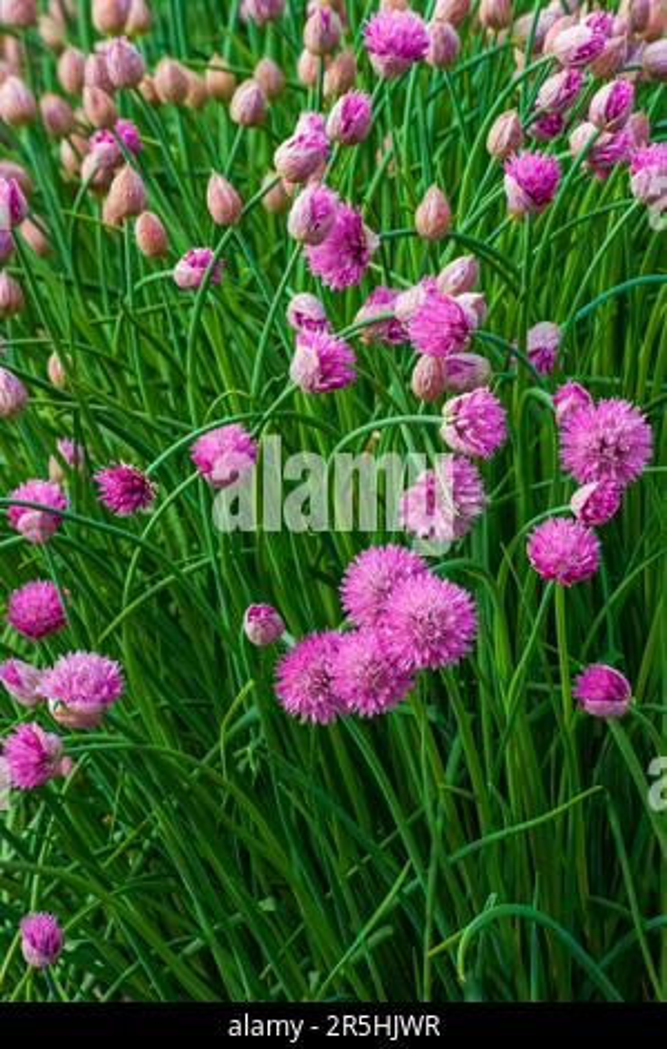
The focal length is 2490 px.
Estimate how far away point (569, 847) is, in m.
0.956
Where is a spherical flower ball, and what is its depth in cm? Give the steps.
Pixel: (311, 679)
Edge pixels: (308, 719), (313, 634)
Size in the image = sqrt((313 - 308)^2 + (719 - 634)^2) = 85 px
Physical size ≈ 3.0 cm
Distance from the camera = focal length * physical size / size in the image = 2490 * 3.0 / 85 = 87.9 cm
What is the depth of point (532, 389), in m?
0.912
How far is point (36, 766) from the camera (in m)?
0.858
